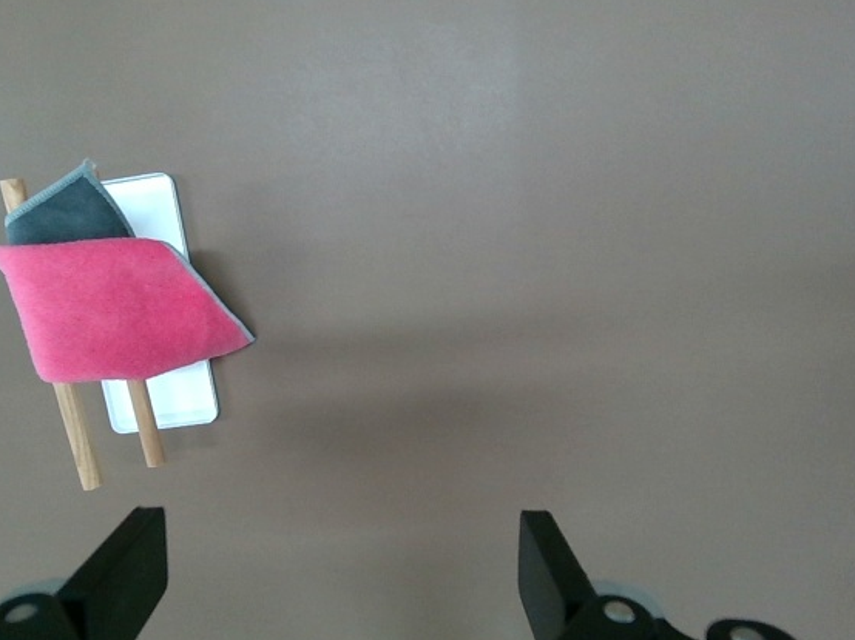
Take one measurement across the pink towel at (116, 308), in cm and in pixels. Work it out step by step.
True size ≈ 15.0 cm
Edges: (18, 315), (221, 302)
Size in the image = √((221 - 18)² + (315 - 302)²) = 203 px
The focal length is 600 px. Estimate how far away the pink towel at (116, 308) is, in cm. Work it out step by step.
Depth = focal length · true size / size in the image = 600 · 15.0 / 203 = 44.3 cm
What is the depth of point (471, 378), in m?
0.57
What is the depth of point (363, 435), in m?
0.59
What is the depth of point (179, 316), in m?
0.48
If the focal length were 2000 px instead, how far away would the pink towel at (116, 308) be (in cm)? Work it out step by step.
Depth = focal length · true size / size in the image = 2000 · 15.0 / 203 = 147.8 cm
